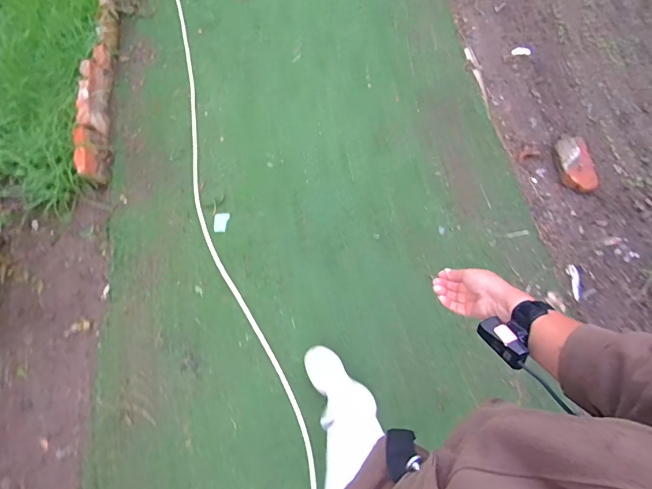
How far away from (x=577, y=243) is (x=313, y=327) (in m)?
1.018

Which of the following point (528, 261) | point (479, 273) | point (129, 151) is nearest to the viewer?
point (479, 273)

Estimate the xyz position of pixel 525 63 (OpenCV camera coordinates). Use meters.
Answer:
(0.873, -0.792, 1.752)

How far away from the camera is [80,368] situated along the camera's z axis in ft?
4.883

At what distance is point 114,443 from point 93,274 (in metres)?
0.578

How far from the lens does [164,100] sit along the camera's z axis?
1.805m

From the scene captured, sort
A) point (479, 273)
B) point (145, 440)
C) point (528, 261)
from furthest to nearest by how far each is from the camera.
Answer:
point (528, 261), point (145, 440), point (479, 273)

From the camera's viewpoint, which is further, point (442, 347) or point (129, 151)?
point (129, 151)

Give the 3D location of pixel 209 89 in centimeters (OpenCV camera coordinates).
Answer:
(-51.2, -68.4, 180.9)

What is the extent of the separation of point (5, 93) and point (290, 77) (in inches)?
44.58

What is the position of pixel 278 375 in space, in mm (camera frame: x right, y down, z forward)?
(-155, 431, 1425)

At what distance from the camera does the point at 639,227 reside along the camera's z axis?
1518 millimetres

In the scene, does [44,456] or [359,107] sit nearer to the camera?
[44,456]

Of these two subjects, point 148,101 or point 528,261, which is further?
point 148,101

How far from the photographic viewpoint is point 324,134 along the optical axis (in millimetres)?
1714

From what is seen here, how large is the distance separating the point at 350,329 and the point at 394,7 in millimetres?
1560

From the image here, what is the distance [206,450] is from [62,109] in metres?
1.377

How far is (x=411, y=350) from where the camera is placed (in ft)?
4.701

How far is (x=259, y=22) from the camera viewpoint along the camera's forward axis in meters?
1.964

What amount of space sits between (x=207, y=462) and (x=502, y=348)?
3.682 feet

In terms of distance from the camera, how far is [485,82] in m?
1.750

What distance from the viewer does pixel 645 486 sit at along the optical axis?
210 mm

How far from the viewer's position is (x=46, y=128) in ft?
5.308
